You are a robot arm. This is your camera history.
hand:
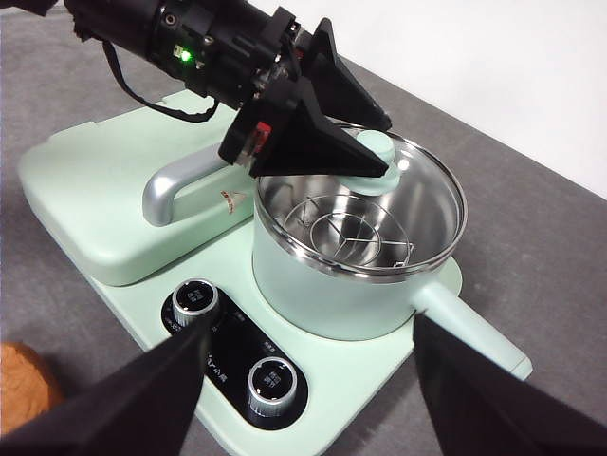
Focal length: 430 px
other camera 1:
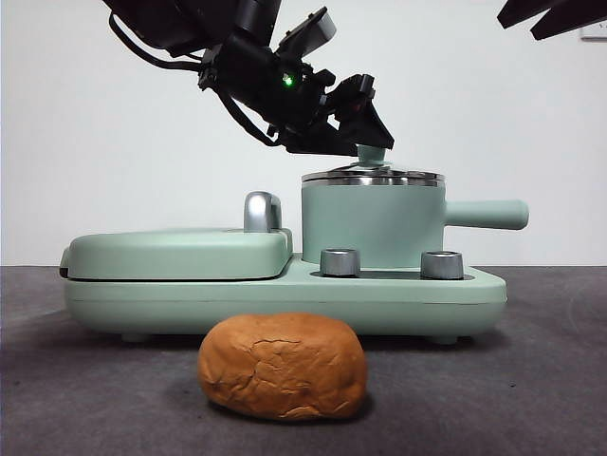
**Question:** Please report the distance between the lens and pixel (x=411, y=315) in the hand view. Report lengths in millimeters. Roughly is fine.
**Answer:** Its depth is about 356 mm.

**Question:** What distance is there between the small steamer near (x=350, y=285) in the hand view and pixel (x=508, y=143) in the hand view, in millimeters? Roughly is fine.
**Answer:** Best guess: 503 mm.

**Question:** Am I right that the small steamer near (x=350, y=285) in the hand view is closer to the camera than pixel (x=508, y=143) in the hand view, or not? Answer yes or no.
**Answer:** Yes

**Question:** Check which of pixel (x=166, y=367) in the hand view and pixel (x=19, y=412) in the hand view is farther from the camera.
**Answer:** Pixel (x=19, y=412) in the hand view.

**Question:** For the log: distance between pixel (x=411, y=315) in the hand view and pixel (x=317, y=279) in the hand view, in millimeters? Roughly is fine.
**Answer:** 113 mm or so.

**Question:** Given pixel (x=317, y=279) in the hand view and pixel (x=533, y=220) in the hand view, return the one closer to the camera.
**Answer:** Pixel (x=317, y=279) in the hand view, it seems.

